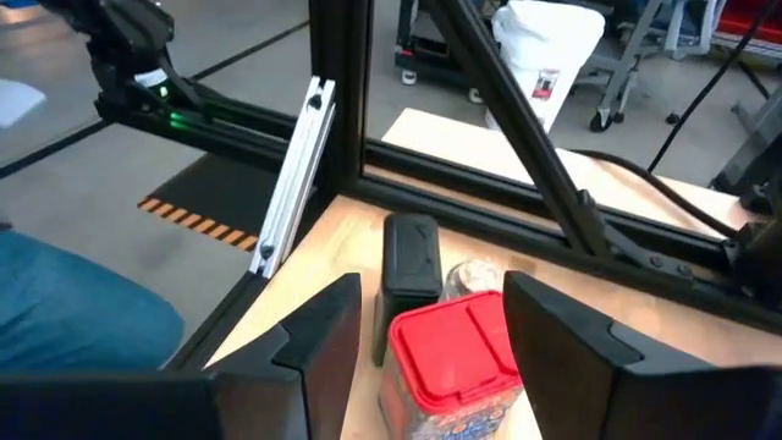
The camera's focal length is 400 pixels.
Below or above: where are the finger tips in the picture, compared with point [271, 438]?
Above.
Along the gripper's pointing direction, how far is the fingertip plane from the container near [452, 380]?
Approximately 1.3 inches.
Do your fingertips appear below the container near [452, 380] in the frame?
No.
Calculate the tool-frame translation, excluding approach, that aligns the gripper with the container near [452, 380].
Right: 0.6 inches; down: 2.5 inches.
